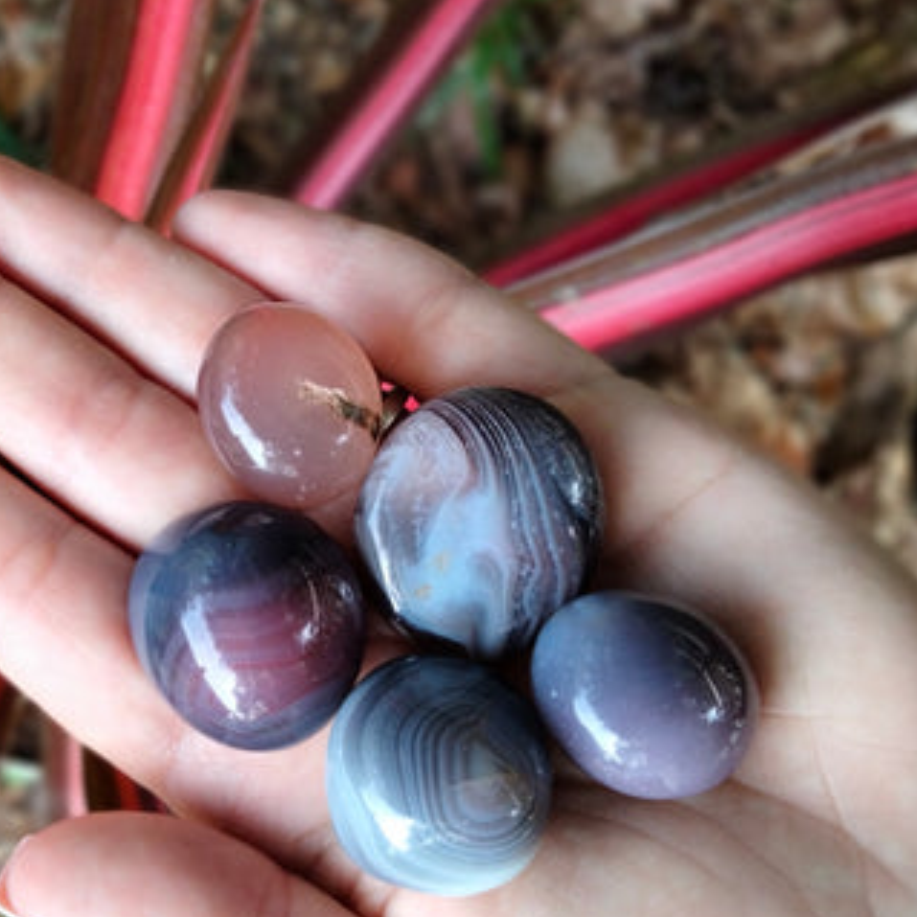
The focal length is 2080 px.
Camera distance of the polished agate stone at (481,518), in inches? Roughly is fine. About 9 in from the camera.
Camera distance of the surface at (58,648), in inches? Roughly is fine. About 9 in from the camera.
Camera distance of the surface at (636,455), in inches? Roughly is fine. About 10 in from the camera.
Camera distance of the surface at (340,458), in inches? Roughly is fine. About 10 in from the camera.
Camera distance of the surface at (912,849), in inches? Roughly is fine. About 9 in from the camera.
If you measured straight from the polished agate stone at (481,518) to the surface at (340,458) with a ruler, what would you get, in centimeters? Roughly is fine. Close to 2 cm.
